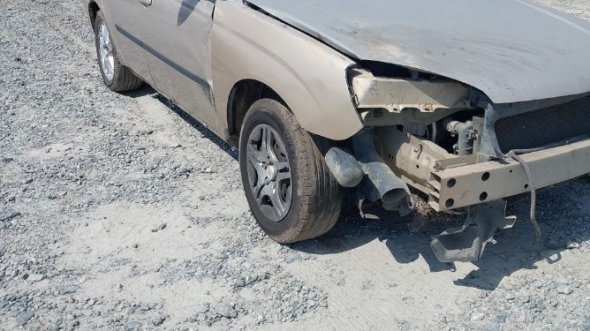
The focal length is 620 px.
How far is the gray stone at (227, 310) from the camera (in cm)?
298.0
